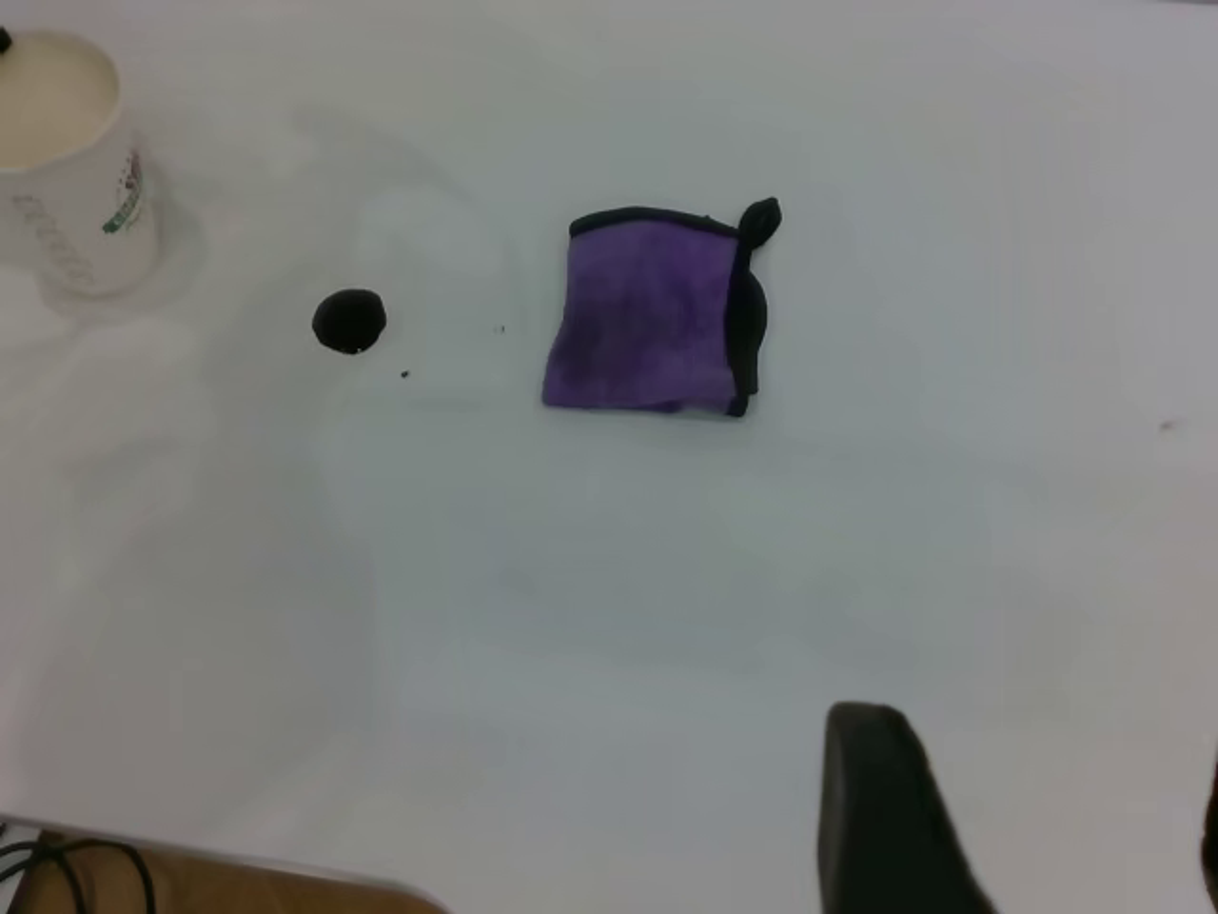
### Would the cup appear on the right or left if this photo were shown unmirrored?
left

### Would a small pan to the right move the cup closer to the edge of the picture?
yes

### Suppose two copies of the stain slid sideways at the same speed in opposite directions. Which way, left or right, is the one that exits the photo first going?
left

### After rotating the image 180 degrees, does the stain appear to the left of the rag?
no

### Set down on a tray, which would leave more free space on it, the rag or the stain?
the stain

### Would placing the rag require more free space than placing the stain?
yes

